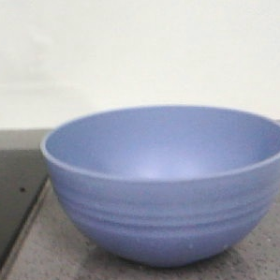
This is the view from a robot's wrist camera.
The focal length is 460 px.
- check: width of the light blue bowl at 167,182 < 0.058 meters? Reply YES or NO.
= NO
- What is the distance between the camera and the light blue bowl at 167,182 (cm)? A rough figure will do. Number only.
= 22
